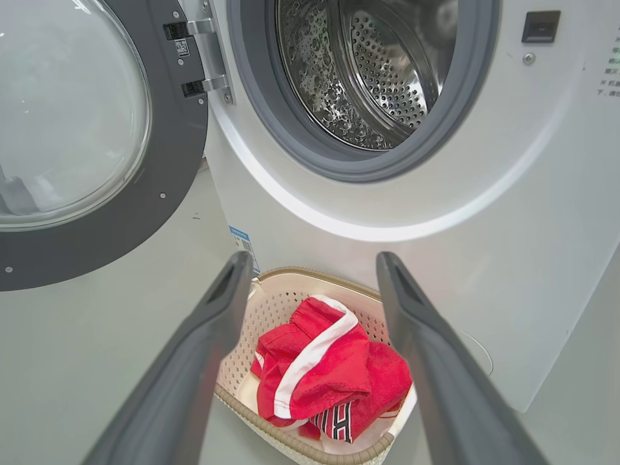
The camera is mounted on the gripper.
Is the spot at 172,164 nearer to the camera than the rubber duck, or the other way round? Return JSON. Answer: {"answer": null}
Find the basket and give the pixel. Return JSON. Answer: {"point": [276, 310]}
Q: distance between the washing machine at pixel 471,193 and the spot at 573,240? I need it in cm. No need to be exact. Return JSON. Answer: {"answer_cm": 9}
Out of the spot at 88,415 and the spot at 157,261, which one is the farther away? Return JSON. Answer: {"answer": "spot at 157,261"}
